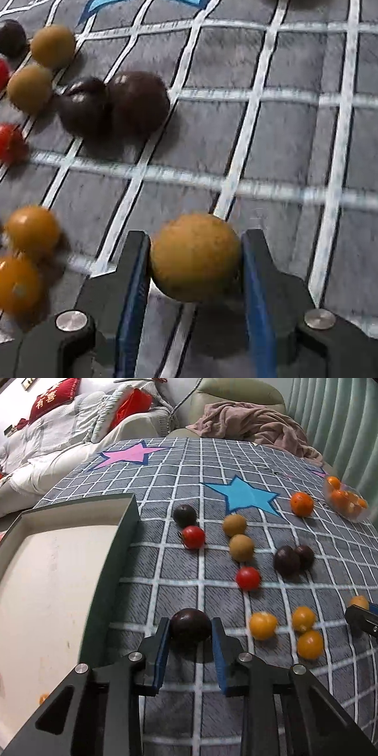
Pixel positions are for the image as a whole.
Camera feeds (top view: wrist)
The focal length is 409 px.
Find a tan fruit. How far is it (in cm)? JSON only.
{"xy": [196, 256], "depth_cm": 10.6}
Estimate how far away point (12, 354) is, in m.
0.068
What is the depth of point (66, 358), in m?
0.065
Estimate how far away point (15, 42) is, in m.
0.247
